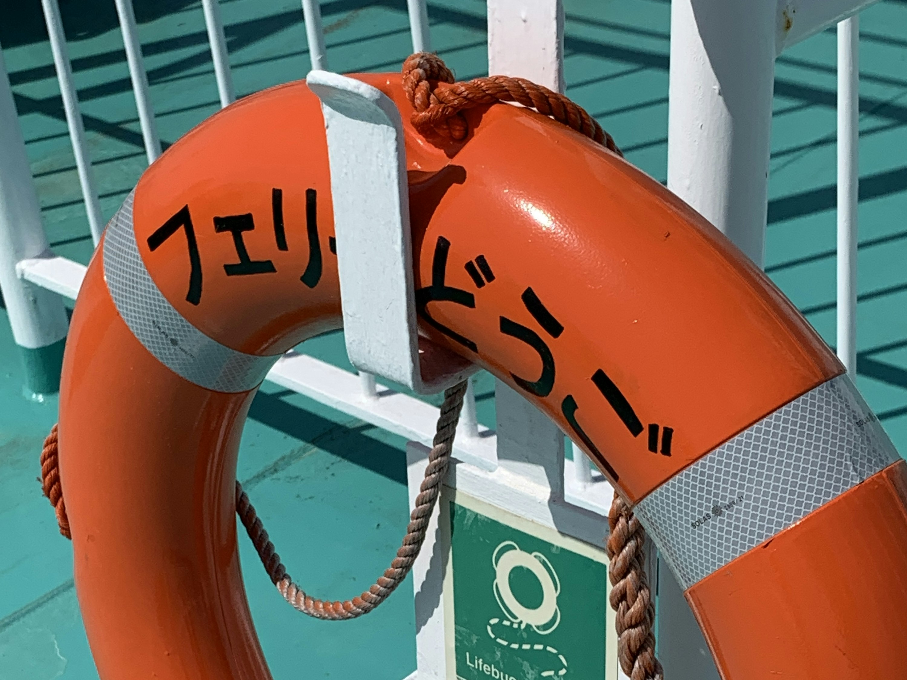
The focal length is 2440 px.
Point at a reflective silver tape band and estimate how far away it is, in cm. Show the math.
Position in the image: (765, 480)
Opposite edges: (659, 545), (870, 415)
Apparent span = sqrt((870 - 659)**2 + (545 - 415)**2) = 248 px
Real span ~ 13.5 cm
Distance from the camera = focal length * real span / apparent span = 2440 * 13.5 / 248 = 132.8 cm
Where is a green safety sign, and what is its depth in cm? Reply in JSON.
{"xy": [530, 619], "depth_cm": 160.5}
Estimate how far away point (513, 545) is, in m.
1.587
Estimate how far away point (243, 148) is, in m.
1.483
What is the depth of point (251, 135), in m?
1.482
